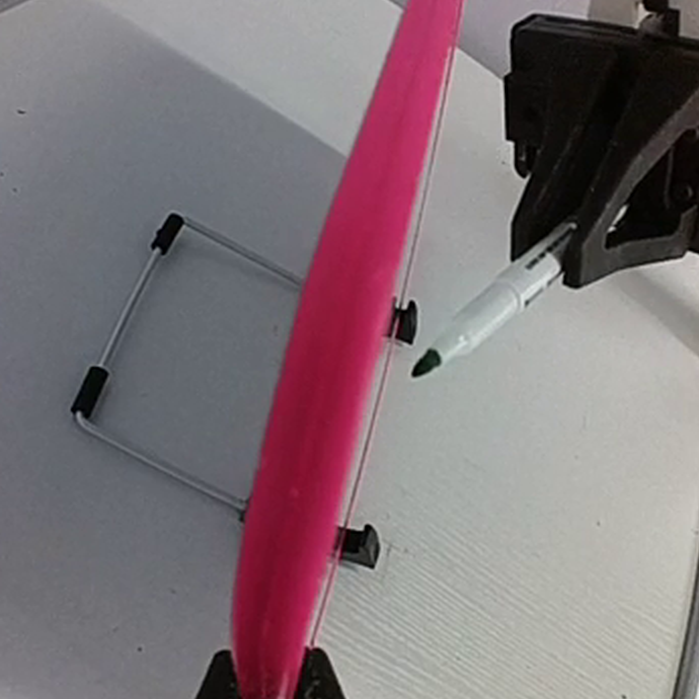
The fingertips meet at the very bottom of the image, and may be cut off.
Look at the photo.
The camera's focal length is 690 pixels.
Align with the marker near x=539, y=268: left or right?
Answer:
Right.
In the gripper's frame of reference, is the marker near x=539, y=268 up or down from the jaws' axis, and how much?
Answer:
31 millimetres up.
Given the gripper's current pointing direction, how far ahead of the fingertips is the marker near x=539, y=268?
Answer:
85 millimetres.
